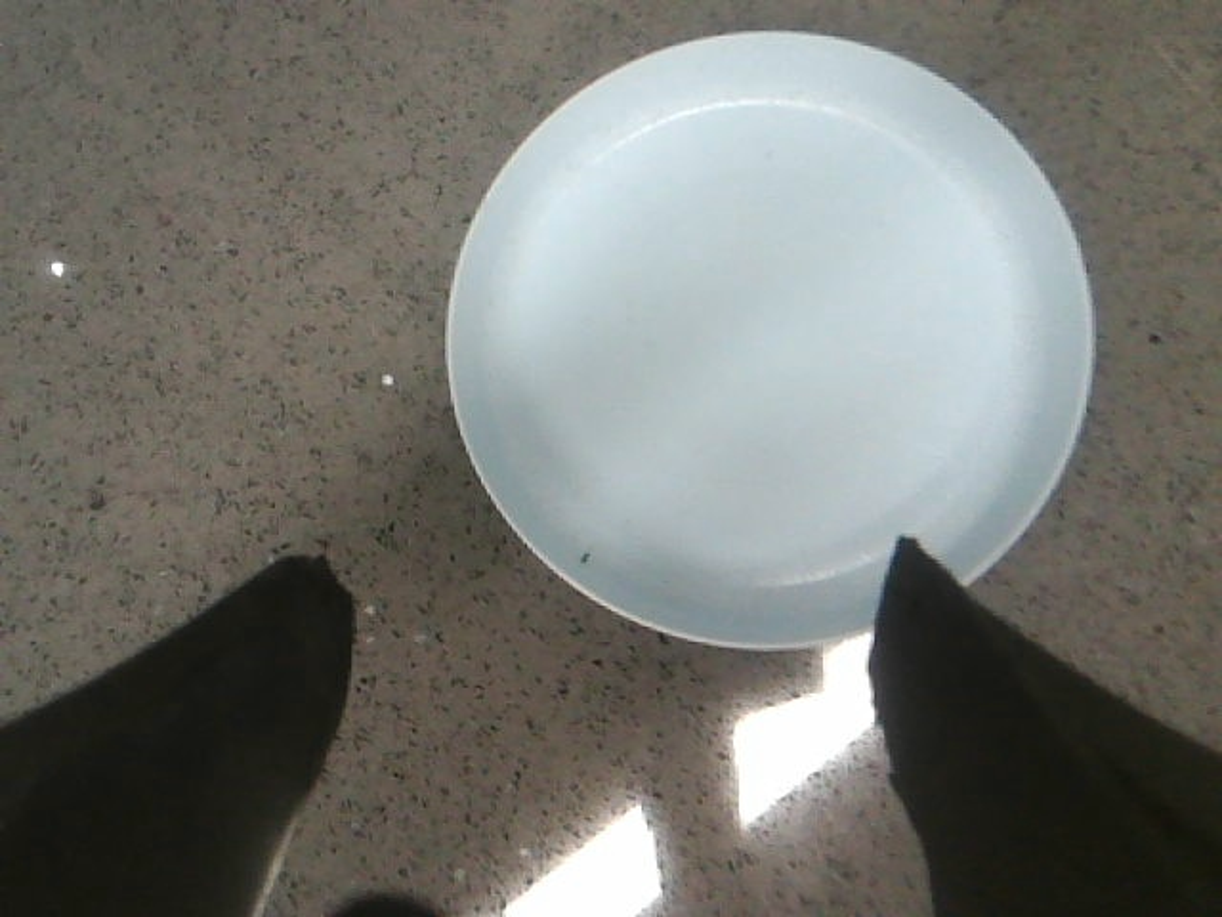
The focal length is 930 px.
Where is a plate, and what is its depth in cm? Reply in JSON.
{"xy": [764, 325], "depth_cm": 28.9}
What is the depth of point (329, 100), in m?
0.314
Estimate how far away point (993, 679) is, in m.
0.086
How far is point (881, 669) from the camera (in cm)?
11.1
